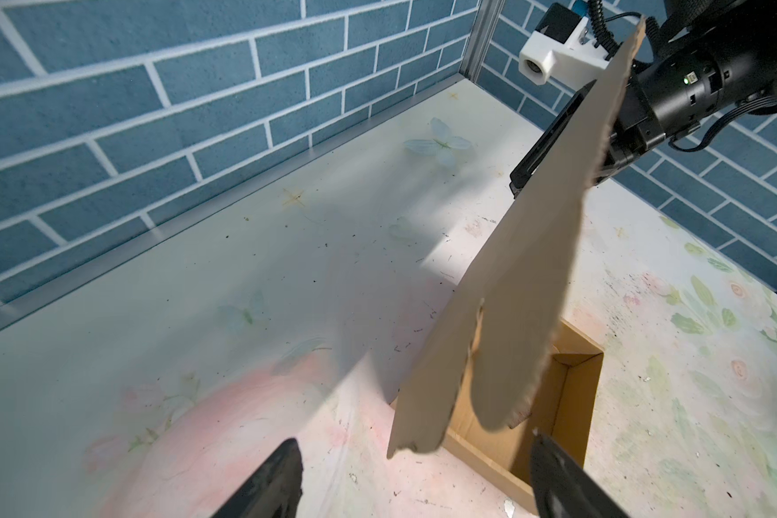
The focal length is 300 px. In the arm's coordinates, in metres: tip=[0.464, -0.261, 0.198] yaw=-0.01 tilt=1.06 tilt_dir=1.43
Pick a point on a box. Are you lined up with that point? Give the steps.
Box: pixel (557, 408)
Going straight down, the gripper lands at: (365, 465)
Offset right in the picture ≈ 0.192 m
Offset up in the picture ≈ 0.047 m
Picture right, in the arm's axes = (cos(yaw), sin(yaw)) = (cos(-0.01), sin(-0.01)) = (1.000, -0.010)
Picture up, in the arm's axes = (-sin(yaw), cos(yaw)) = (0.010, 1.000)
Move = offset right × picture right + offset up × picture up = 0.192 × (1.000, -0.010) + 0.047 × (0.010, 1.000) = (0.192, 0.045) m
New position = tip + move = (0.464, -0.261) + (0.192, 0.045) = (0.656, -0.216) m
Distance to move = √(0.192² + 0.045²) = 0.197 m
Lined up (within 0.02 m)? 0.197 ≥ 0.02, so no
